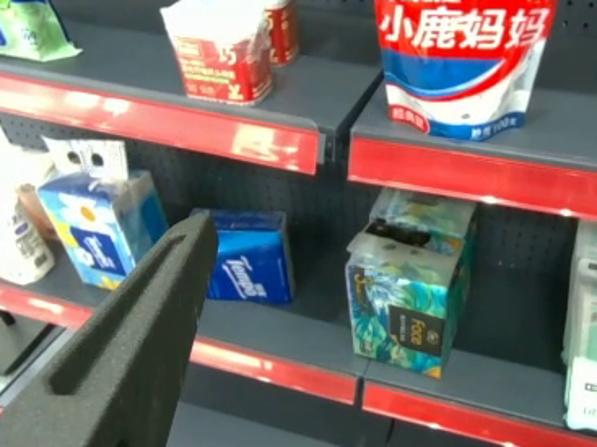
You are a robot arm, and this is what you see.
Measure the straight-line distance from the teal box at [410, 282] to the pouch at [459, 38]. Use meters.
0.286 metres
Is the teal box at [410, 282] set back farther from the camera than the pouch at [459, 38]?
yes
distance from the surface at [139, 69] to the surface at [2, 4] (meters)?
0.140 metres
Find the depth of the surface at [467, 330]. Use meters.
0.754 metres
